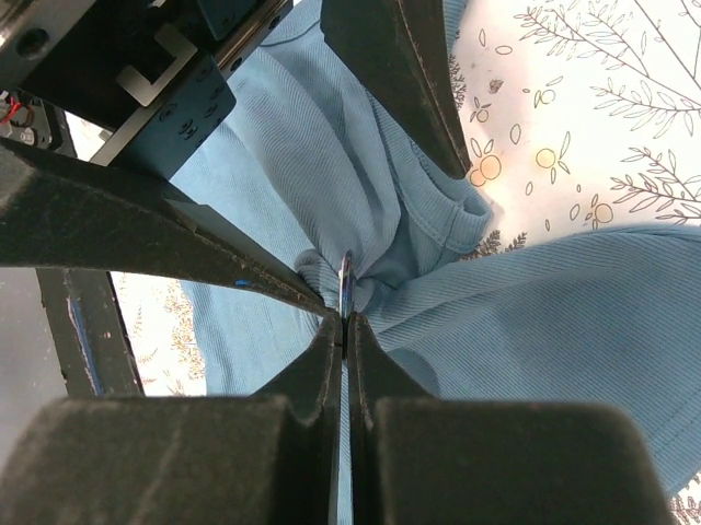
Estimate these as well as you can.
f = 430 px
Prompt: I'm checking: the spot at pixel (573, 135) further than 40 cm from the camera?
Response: nope

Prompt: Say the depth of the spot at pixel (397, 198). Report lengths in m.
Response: 0.210

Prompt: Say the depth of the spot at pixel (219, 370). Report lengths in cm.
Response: 29.7

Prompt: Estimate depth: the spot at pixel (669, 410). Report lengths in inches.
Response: 6.8

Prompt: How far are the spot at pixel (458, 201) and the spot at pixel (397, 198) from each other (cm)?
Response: 3.0

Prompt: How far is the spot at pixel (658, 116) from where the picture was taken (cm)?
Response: 16.7

